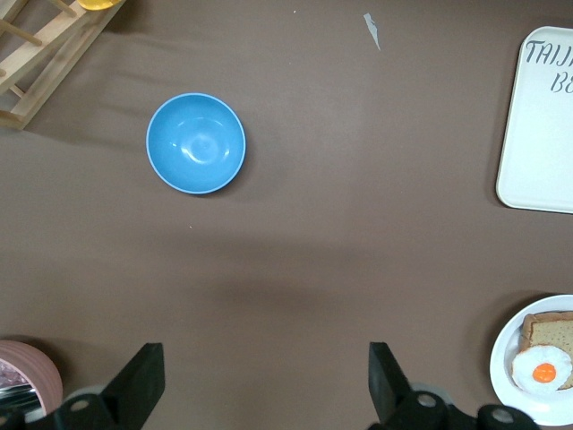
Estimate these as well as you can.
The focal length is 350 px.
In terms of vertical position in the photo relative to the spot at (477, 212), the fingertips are further down.
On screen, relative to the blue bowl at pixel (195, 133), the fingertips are lower.
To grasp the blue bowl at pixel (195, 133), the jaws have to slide left.
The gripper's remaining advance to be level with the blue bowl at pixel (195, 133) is 35.3 cm.
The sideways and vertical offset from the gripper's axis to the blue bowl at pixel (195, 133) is 12.6 cm to the left and 15.5 cm up.
